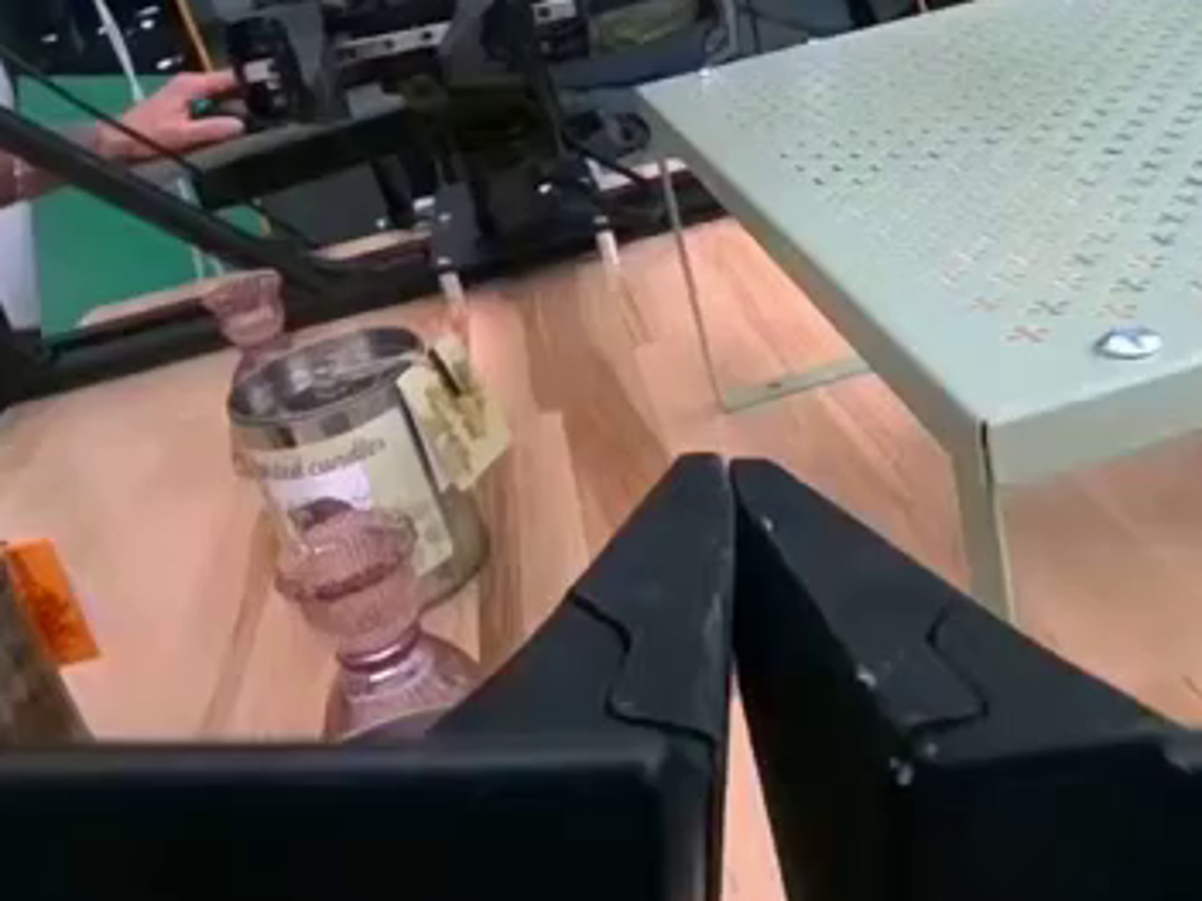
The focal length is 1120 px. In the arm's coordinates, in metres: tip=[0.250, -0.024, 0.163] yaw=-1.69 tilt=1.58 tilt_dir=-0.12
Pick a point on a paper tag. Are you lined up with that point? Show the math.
Paper tag: pixel (35, 560)
Spot straight below the gripper: below the picture
Gap right in the picture ≈ -0.231 m
Gap up in the picture ≈ 0.215 m
Picture right, in the arm's axes = (cos(yaw), sin(yaw)) = (cos(-1.69), sin(-1.69)) = (-0.119, -0.993)
Picture up, in the arm's axes = (-sin(yaw), cos(yaw)) = (0.993, -0.119)
Move = gap right · picture right + gap up · picture up = -0.231 · (-0.119, -0.993) + 0.215 · (0.993, -0.119) = (0.241, 0.204) m
New position = tip + move = (0.250, -0.024) + (0.241, 0.204) = (0.491, 0.180) m
Distance to move = √(0.241² + 0.204²) = 0.316 m
Lined up (within 0.02 m)? 0.316 ≥ 0.02, so no
